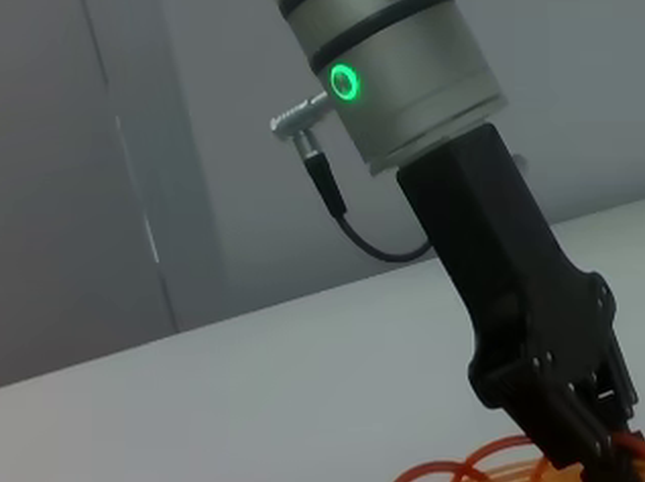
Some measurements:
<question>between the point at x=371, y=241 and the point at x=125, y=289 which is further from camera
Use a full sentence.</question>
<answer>Of the point at x=371, y=241 and the point at x=125, y=289, the camera is farther from the point at x=125, y=289.</answer>
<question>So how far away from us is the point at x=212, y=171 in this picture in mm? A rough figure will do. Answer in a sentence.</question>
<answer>The camera's distance to the point at x=212, y=171 comes out to 874 mm.</answer>
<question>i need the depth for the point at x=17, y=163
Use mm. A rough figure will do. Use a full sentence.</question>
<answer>The estimated depth of the point at x=17, y=163 from the camera is 1059 mm.</answer>
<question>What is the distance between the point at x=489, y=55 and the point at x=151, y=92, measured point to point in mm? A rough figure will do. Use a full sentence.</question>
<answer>The estimated distance from the point at x=151, y=92 to the point at x=489, y=55 is 244 mm.</answer>
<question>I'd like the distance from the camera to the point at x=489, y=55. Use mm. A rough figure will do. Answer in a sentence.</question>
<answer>The camera's distance to the point at x=489, y=55 comes out to 879 mm.</answer>
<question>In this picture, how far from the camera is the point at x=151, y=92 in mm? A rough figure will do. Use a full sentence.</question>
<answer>In this image, the depth of the point at x=151, y=92 is roughly 900 mm.</answer>
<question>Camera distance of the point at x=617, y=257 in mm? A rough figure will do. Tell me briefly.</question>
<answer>The depth of the point at x=617, y=257 is 791 mm.</answer>
